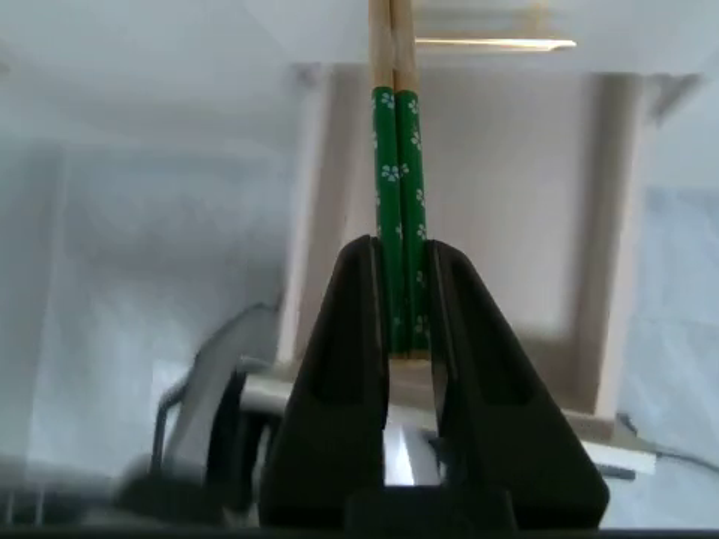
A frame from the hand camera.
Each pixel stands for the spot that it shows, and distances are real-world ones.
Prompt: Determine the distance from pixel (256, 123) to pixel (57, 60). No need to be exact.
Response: 0.22 m

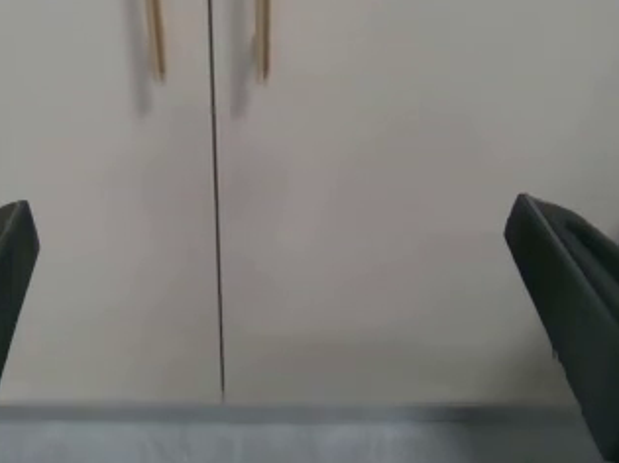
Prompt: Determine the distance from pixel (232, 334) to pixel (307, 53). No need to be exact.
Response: 0.33 m

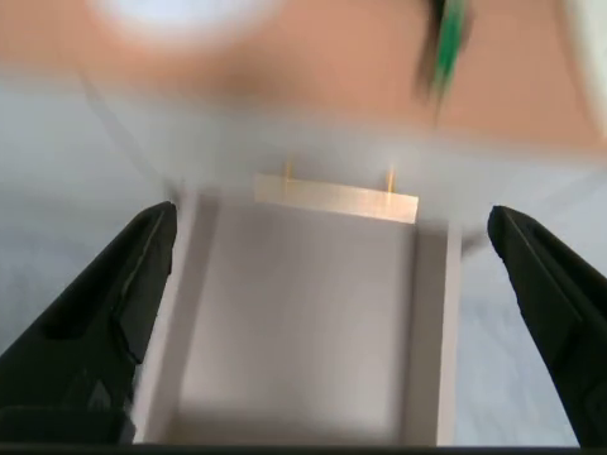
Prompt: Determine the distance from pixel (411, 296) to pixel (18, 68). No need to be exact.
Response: 0.54 m

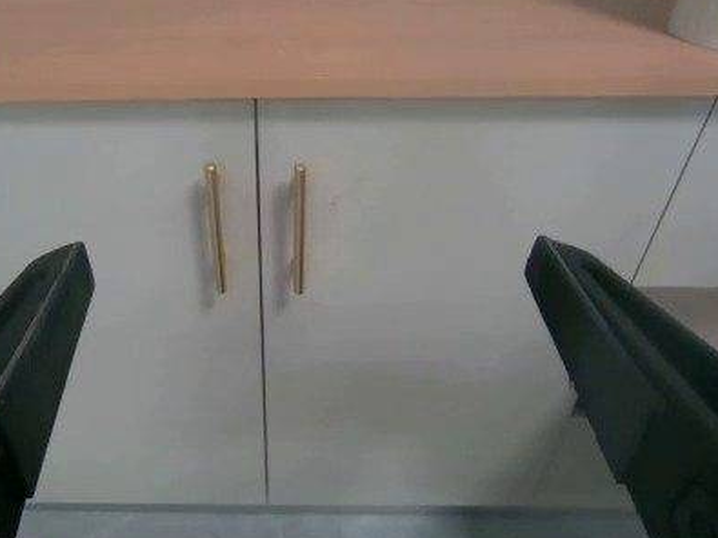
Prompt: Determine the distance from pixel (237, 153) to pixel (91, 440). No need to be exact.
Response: 0.49 m

